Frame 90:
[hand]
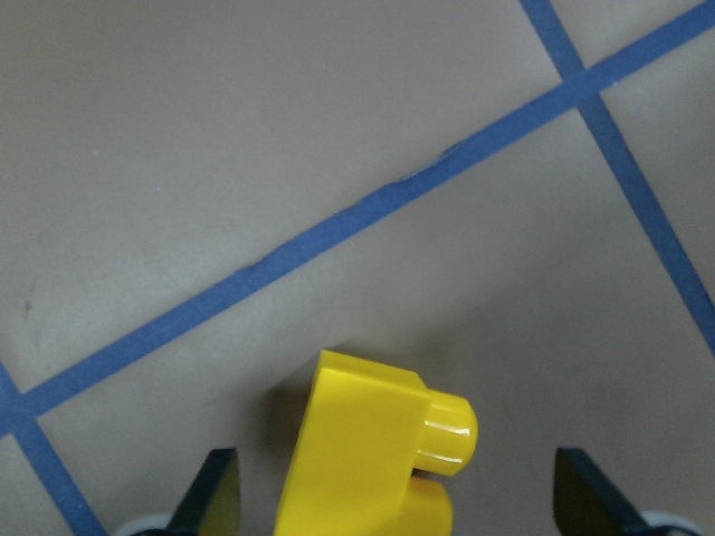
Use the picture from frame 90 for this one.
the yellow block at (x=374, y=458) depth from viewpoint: 0.165 m
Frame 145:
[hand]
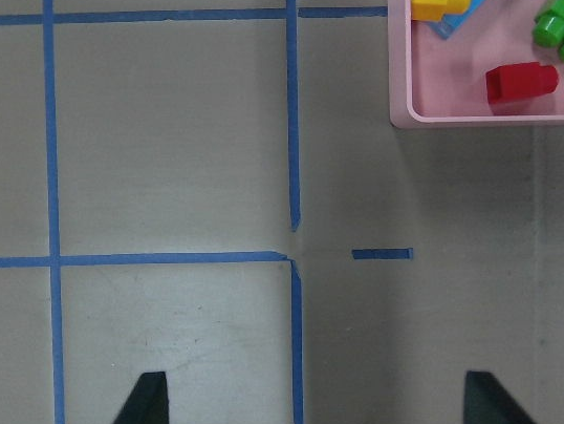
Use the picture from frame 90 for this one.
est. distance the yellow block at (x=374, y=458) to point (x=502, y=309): 0.074 m
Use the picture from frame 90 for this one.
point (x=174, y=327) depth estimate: 0.191 m
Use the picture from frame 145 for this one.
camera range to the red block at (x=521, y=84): 0.443 m
